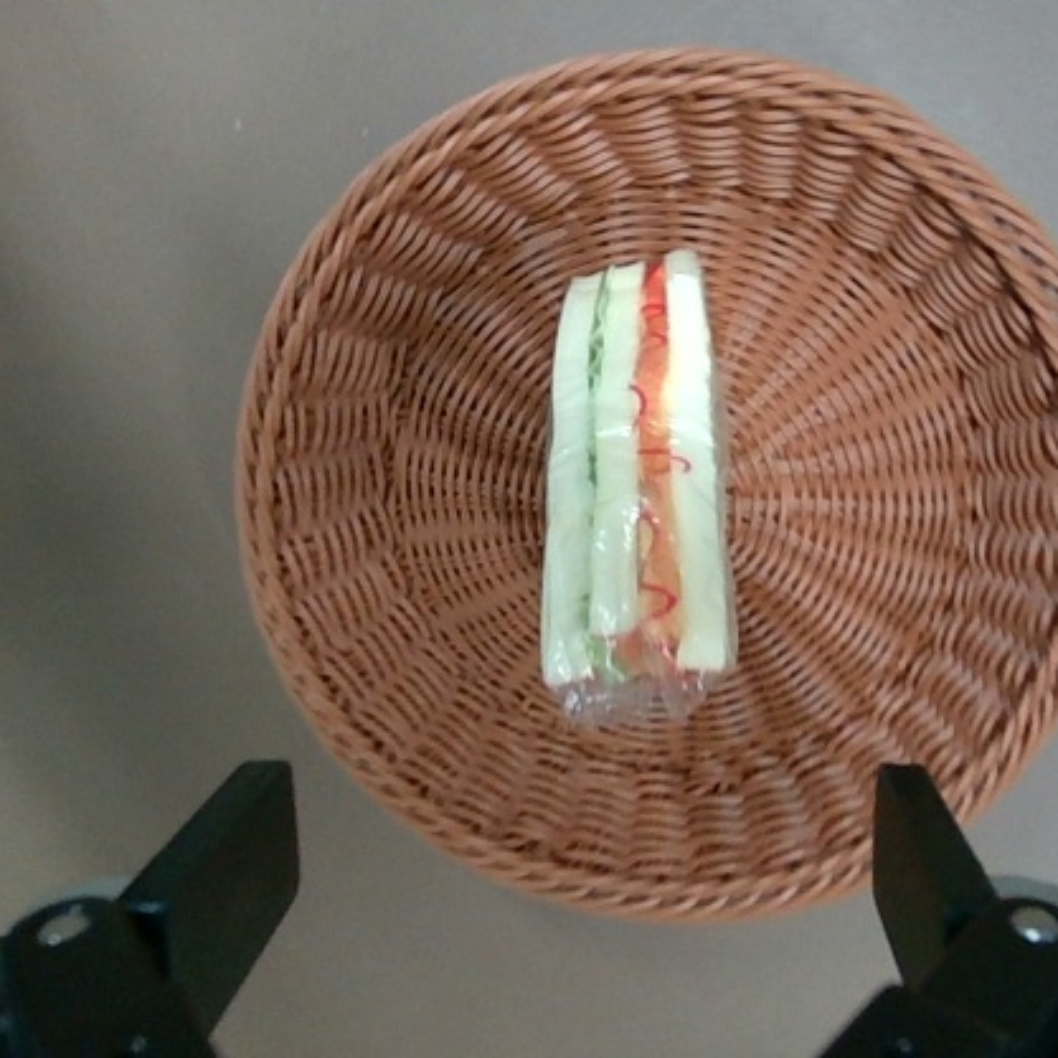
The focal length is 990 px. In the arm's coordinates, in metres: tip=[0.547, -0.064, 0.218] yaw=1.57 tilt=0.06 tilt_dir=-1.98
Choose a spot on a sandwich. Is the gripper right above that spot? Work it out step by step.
Sandwich: pixel (638, 488)
Where the gripper would land: (638, 611)
Offset right in the picture: about -0.001 m
Offset up in the picture: about 0.029 m
Picture right, in the arm's axes = (cos(yaw), sin(yaw)) = (cos(1.57), sin(1.57)) = (0.001, 1.000)
Picture up, in the arm's axes = (-sin(yaw), cos(yaw)) = (-1.000, 0.001)
Move = offset right * picture right + offset up * picture up = -0.001 * (0.001, 1.000) + 0.029 * (-1.000, 0.001) = (-0.029, -0.001) m
Target = tip + move = (0.547, -0.064) + (-0.029, -0.001) = (0.518, -0.065) m
Length of the move = sqrt((-0.029)^2 + (-0.001)^2) = 0.029 m
Lined up (within 0.02 m)? 0.029 >= 0.02, so no
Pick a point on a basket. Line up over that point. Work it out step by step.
Basket: pixel (942, 478)
Where the gripper would land: (638, 611)
Offset right in the picture: about 0.103 m
Offset up in the picture: about 0.018 m
Picture right, in the arm's axes = (cos(yaw), sin(yaw)) = (cos(1.57), sin(1.57)) = (0.001, 1.000)
Picture up, in the arm's axes = (-sin(yaw), cos(yaw)) = (-1.000, 0.001)
Move = offset right * picture right + offset up * picture up = 0.103 * (0.001, 1.000) + 0.018 * (-1.000, 0.001) = (-0.018, 0.103) m
Target = tip + move = (0.547, -0.064) + (-0.018, 0.103) = (0.529, 0.039) m
Length of the move = sqrt((-0.018)^2 + 0.103^2) = 0.105 m
Lined up to begin with (within 0.02 m)? 0.105 >= 0.02, so no
